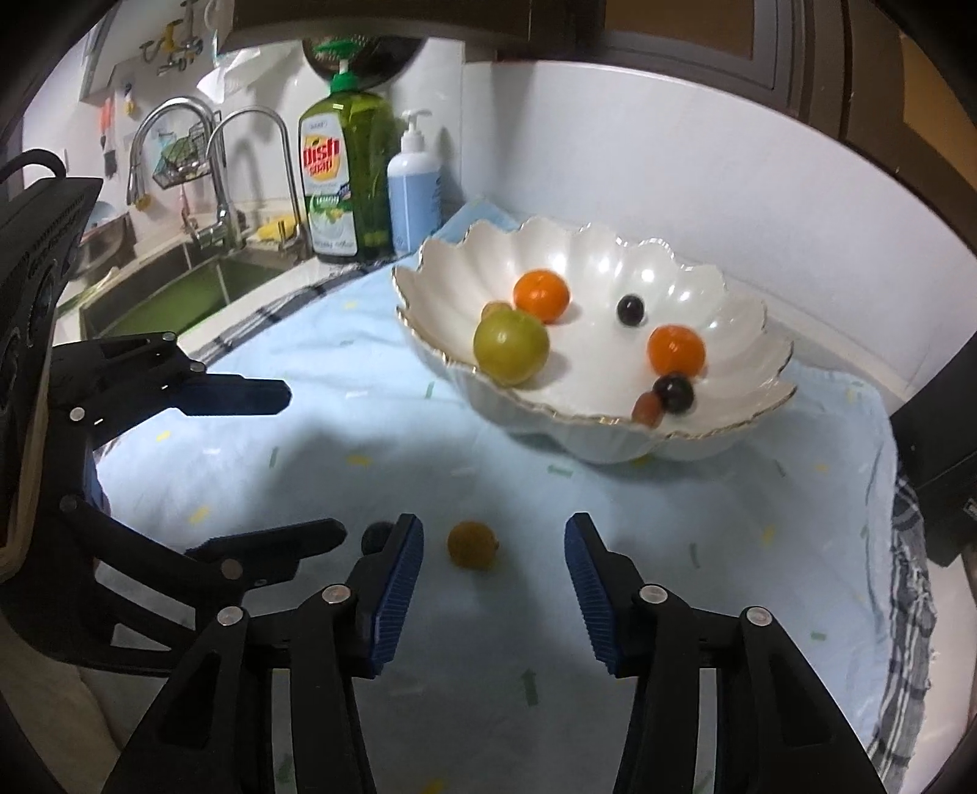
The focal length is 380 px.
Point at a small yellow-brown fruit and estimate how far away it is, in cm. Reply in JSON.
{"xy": [472, 544], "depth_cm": 15.9}
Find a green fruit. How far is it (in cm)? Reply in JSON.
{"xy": [510, 347], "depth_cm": 21.7}
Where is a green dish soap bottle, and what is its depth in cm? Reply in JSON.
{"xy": [345, 178], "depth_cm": 32.5}
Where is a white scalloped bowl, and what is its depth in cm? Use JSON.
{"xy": [727, 294], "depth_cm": 26.6}
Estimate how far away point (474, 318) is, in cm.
29.2
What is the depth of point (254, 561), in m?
0.094
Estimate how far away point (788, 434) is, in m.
0.225
